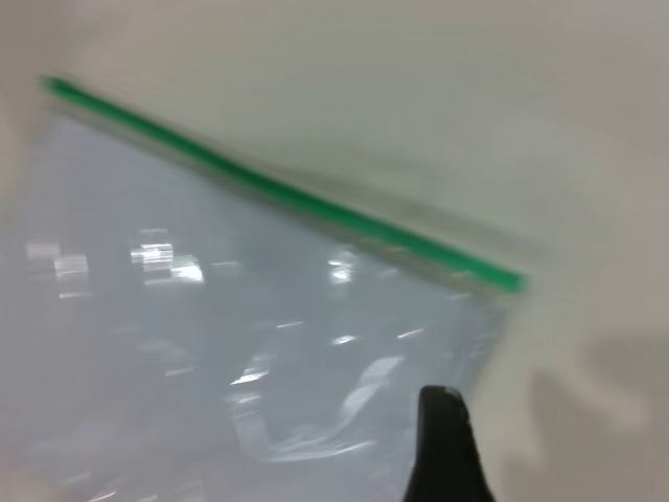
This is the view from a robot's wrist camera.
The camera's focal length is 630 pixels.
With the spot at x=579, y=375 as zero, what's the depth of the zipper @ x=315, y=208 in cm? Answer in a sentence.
It's 5.0 centimetres deeper.
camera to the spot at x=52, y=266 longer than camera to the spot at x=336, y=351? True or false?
True.
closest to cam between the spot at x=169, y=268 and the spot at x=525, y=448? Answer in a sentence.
The nearer one is the spot at x=525, y=448.
